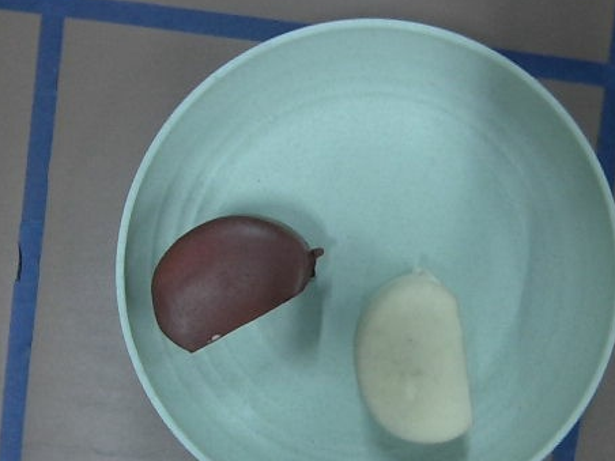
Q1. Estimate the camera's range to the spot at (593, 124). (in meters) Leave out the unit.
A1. 0.266

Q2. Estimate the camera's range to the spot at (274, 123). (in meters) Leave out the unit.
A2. 0.267

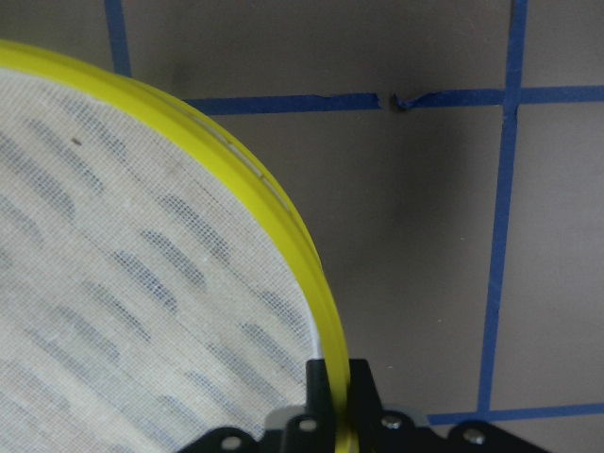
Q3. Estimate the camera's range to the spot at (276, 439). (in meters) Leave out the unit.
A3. 0.115

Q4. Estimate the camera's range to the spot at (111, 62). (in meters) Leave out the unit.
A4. 0.256

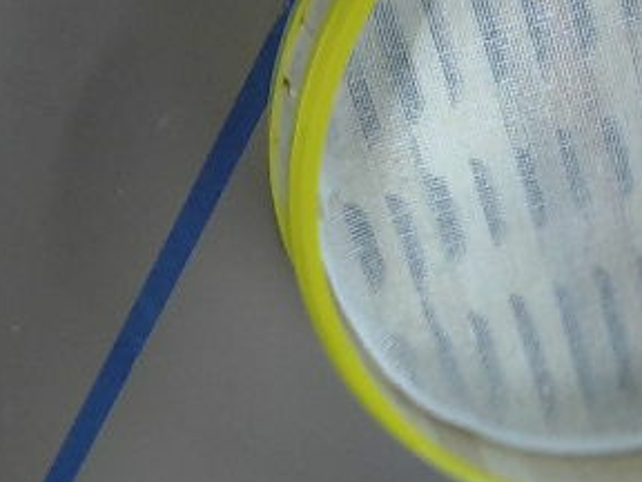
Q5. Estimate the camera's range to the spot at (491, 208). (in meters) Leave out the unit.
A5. 0.337

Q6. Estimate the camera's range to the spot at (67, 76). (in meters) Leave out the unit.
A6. 0.320

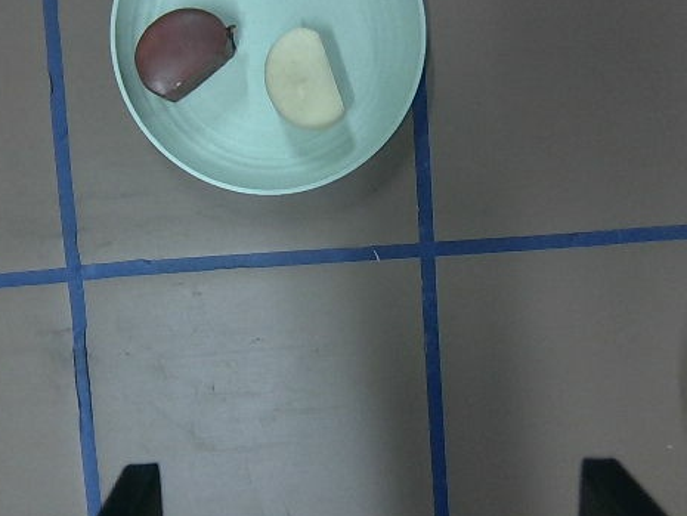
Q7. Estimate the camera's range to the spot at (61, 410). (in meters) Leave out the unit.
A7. 0.471

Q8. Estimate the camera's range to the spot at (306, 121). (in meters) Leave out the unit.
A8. 0.418

